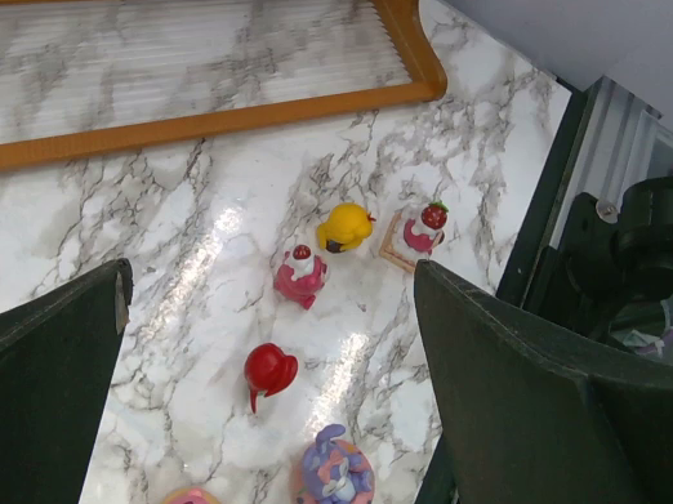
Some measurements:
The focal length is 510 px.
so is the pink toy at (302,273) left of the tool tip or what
no

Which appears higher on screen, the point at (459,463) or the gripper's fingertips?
The gripper's fingertips are higher in the camera image.

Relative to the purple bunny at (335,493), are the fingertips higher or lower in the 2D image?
The fingertips are higher in the 2D image.

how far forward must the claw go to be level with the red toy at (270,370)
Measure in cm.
5.9 cm along the approach axis.

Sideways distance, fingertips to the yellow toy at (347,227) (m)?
Should be 0.052 m to the right.

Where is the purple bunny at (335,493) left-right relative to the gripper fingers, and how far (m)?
My estimate is 0.037 m to the right.

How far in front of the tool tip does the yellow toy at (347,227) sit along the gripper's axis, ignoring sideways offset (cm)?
Approximately 17.3 cm.

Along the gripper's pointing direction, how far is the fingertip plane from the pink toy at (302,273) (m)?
About 0.126 m.

